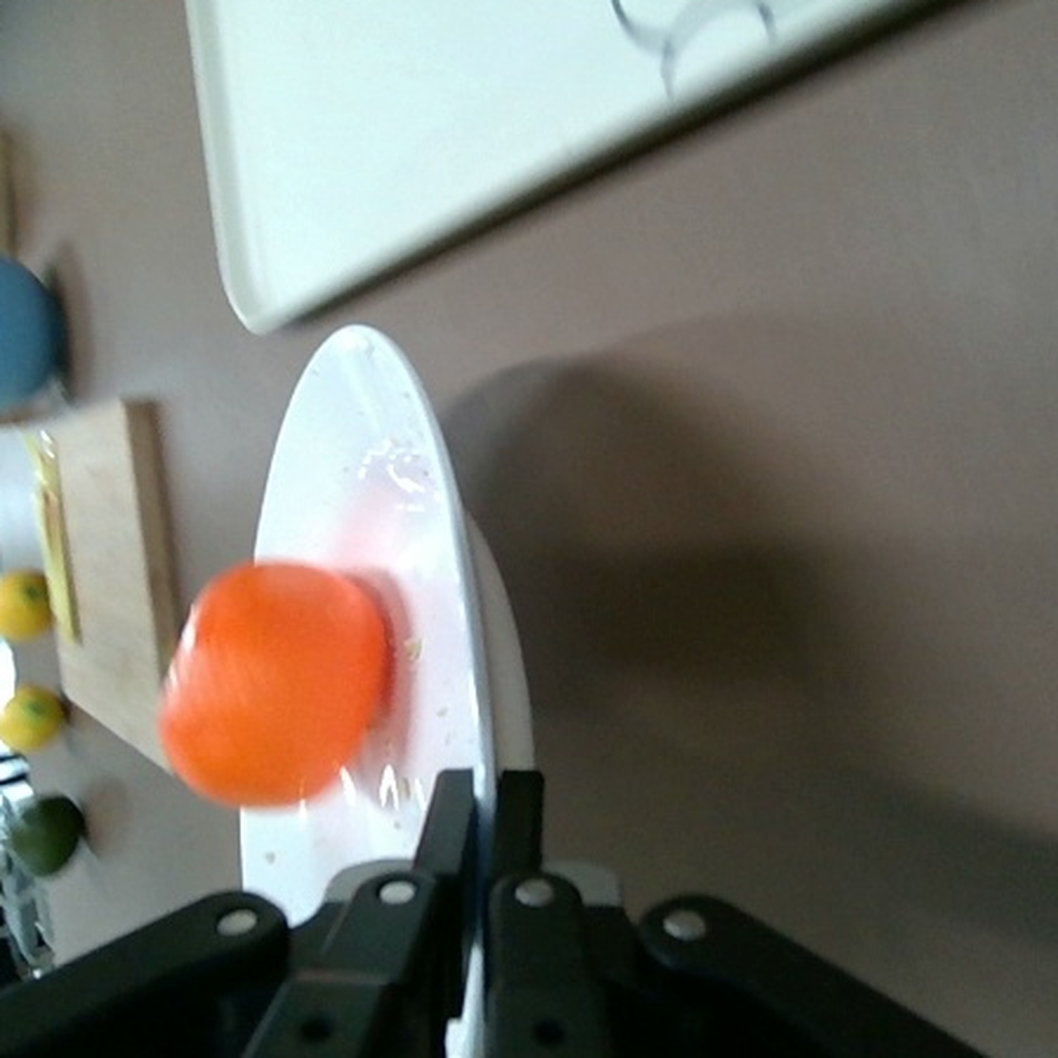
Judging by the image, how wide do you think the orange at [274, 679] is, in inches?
2.2 inches
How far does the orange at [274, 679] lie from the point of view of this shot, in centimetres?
23.1 centimetres
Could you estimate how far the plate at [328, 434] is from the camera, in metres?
0.258 metres
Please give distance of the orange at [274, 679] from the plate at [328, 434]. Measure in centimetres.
7.0 centimetres
